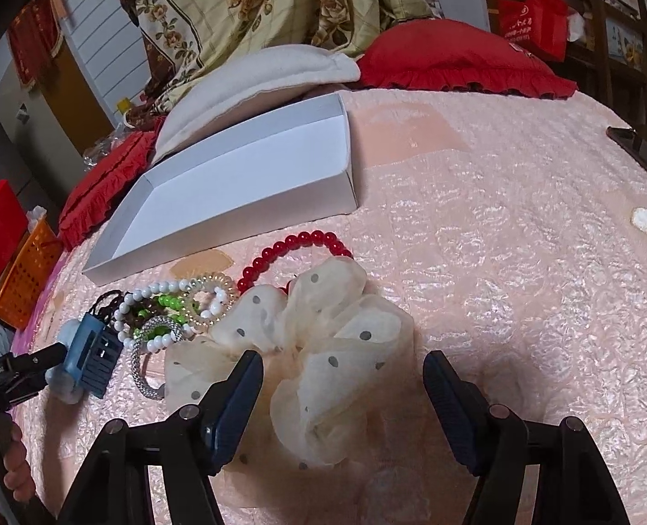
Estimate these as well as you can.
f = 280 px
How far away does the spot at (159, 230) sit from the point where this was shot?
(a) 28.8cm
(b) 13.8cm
a

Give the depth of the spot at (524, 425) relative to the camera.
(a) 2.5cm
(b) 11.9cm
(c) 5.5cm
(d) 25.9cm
c

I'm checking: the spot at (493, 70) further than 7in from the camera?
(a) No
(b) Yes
b

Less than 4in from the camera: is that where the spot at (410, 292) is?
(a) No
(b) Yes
a

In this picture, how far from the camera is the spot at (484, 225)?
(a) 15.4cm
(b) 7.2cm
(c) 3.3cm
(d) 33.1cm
a

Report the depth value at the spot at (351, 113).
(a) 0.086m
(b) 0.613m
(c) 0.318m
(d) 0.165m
c

